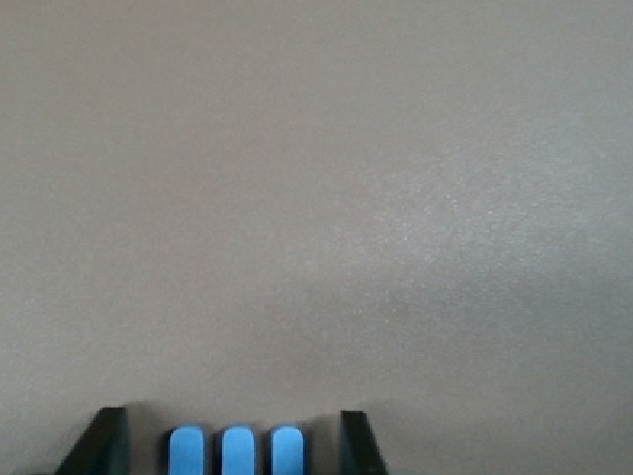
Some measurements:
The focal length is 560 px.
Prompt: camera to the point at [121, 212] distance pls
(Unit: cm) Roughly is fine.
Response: Around 16 centimeters.

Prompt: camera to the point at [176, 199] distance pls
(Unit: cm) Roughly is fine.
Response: Around 17 centimeters.

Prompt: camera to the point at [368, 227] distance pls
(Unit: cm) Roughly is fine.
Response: Around 18 centimeters.

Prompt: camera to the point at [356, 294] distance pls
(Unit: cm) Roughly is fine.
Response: Around 17 centimeters.

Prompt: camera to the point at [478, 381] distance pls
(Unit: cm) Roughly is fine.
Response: Around 17 centimeters.

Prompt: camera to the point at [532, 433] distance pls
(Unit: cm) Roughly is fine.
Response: Around 17 centimeters.

